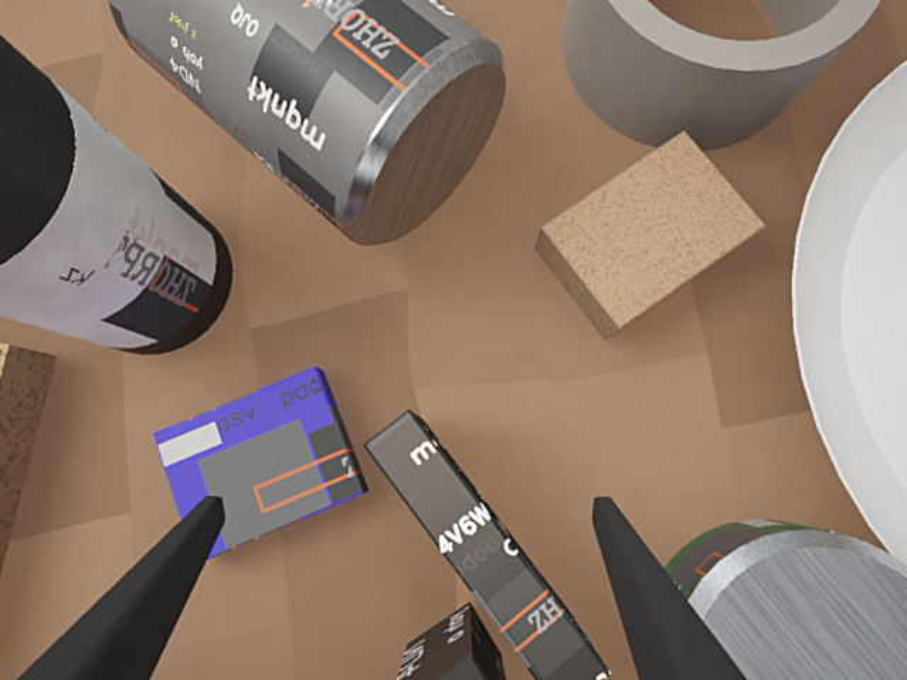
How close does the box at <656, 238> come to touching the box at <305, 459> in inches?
3.5

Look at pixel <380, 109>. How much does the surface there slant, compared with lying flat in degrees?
20

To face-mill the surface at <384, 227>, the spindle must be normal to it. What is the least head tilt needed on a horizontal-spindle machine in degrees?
0

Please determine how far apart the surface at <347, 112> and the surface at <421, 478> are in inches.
3.8

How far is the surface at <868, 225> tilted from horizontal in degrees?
0

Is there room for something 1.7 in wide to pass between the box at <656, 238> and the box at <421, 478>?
Yes.

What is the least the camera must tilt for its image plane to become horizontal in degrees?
11

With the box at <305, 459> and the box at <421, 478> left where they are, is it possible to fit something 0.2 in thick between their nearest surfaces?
Yes.

